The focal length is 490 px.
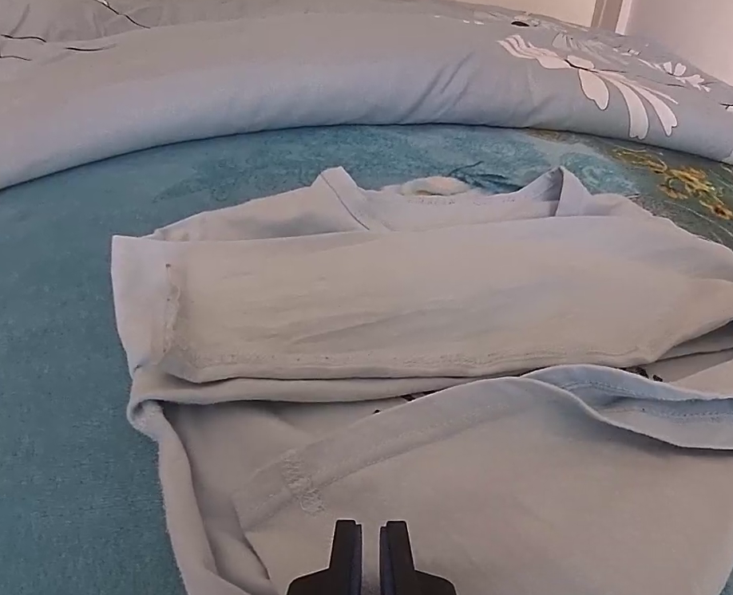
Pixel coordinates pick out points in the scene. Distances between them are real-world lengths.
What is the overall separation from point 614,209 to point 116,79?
1.417 feet

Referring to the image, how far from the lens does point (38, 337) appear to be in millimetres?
213

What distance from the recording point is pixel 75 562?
0.421 ft

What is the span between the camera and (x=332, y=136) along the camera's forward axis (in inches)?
15.53

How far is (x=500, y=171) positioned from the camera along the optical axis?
35.9 centimetres

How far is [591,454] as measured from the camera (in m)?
0.142

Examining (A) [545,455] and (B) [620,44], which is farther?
(B) [620,44]

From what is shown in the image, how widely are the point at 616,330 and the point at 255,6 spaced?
0.978m

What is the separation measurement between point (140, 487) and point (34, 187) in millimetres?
329

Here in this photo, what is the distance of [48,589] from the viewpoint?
11.9cm

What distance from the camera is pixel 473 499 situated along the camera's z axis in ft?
0.443

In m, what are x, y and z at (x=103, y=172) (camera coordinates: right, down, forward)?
(-0.212, -0.113, 0.355)

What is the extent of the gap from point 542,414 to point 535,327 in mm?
60

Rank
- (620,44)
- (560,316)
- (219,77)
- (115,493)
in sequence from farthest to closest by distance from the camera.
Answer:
(620,44) → (219,77) → (560,316) → (115,493)

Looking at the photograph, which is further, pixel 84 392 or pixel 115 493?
pixel 84 392

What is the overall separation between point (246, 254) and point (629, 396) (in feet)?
0.594

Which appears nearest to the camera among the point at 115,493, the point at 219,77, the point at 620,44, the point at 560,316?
the point at 115,493

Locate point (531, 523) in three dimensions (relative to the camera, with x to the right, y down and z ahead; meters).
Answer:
(0.049, 0.064, 0.126)

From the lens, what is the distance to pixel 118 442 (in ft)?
0.556

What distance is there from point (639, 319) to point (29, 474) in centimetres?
28.1

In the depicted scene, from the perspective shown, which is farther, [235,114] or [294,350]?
[235,114]

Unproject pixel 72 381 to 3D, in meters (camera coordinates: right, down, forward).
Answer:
(-0.134, 0.032, 0.192)

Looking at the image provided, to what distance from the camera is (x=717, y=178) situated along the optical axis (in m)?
0.441
